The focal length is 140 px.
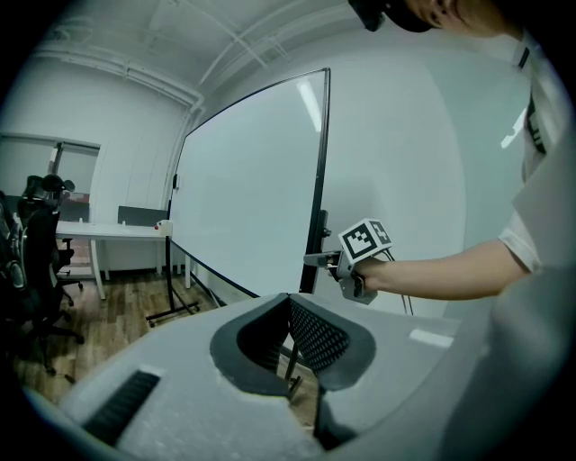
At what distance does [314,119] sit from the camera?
373 mm

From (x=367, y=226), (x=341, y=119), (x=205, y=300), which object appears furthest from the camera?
(x=205, y=300)

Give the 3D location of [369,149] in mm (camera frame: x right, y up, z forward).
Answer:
(479, 475, 671)

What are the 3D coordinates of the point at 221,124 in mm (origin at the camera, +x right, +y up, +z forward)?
(-375, 583, 606)

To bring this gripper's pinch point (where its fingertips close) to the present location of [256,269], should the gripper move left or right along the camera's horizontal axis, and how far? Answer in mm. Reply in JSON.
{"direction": "left", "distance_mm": 124}

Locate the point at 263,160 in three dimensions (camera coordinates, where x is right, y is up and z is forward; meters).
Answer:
(-0.093, 0.247, 0.458)

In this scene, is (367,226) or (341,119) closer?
(367,226)

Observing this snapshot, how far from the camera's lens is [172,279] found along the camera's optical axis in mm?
1553

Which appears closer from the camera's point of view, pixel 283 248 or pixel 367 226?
pixel 367 226

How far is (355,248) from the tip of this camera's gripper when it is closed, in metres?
0.17

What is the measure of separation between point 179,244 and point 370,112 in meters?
1.55

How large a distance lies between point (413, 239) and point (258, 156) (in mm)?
820

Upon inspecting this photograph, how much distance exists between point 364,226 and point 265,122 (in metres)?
0.54

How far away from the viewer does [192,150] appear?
2.491 feet

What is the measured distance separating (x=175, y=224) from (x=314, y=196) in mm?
1017

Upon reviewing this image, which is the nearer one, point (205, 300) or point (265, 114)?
point (265, 114)

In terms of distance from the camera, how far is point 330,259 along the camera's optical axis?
0.29 metres

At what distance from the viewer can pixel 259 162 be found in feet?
1.53

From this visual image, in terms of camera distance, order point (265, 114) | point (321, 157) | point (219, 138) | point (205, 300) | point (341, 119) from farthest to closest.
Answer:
point (205, 300), point (341, 119), point (219, 138), point (265, 114), point (321, 157)

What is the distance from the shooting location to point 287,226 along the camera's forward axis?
1.342 feet

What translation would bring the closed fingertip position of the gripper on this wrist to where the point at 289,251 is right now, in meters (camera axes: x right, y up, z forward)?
(-0.007, -0.016, 0.295)

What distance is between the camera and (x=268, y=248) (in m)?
0.44

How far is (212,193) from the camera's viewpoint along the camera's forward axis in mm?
594

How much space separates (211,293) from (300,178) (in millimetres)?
1735

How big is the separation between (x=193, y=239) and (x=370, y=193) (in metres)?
1.03

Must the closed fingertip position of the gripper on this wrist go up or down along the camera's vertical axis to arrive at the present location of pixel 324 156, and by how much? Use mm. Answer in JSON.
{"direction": "up", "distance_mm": 268}

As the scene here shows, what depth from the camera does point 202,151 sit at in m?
0.68
